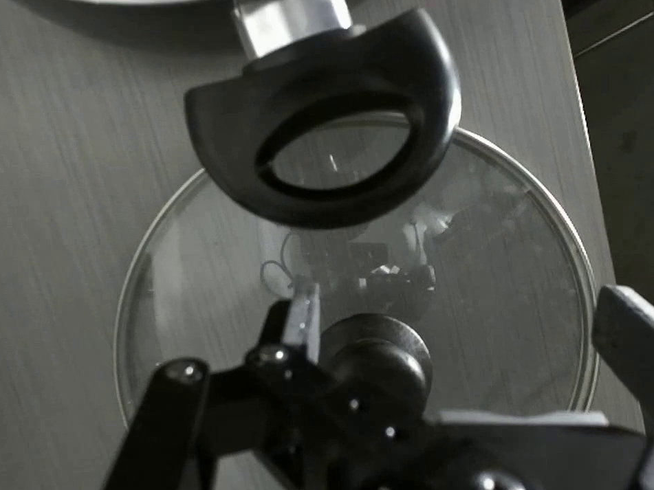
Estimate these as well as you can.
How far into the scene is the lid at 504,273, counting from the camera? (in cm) 26.3 centimetres
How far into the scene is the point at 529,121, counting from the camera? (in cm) 25.5 centimetres
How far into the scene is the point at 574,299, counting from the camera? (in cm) 26.4 centimetres
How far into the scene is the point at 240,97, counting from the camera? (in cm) 15.7 centimetres
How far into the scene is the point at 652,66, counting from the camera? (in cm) 115.9 centimetres
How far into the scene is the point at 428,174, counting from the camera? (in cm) 15.3 centimetres
